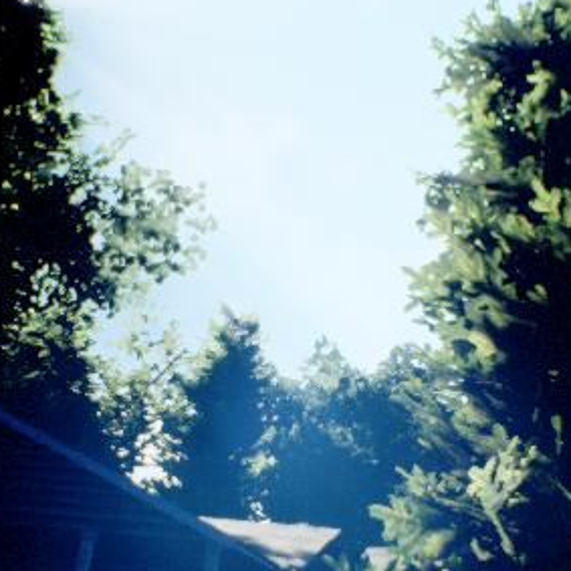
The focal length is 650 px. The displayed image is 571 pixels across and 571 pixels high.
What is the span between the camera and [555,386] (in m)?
7.31

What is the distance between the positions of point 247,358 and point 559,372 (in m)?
38.8

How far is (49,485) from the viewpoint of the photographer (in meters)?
12.4

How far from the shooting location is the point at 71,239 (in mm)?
32016

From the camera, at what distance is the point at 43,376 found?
1527 inches

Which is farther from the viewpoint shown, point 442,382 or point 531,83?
point 531,83

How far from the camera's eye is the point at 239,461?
40.4 meters

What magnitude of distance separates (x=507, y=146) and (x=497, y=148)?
0.39 meters

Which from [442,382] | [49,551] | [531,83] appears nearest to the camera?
[442,382]

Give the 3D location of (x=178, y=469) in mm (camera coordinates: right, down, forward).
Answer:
(-7119, 12375, 41696)

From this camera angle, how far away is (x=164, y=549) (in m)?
12.9

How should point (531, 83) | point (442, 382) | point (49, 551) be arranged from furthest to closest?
1. point (49, 551)
2. point (531, 83)
3. point (442, 382)

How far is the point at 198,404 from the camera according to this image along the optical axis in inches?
1754

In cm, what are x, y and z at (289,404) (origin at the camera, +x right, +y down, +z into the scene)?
(42, 1235, 6431)

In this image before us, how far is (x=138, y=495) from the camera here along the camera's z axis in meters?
11.3

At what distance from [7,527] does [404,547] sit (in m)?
9.76

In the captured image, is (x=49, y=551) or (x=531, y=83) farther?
(x=49, y=551)

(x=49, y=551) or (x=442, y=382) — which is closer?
(x=442, y=382)

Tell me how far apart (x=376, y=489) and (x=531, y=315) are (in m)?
51.9

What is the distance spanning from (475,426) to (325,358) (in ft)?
219

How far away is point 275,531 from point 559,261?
601 inches

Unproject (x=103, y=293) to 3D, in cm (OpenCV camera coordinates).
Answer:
(-867, 59, 3121)

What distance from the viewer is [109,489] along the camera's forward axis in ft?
39.6
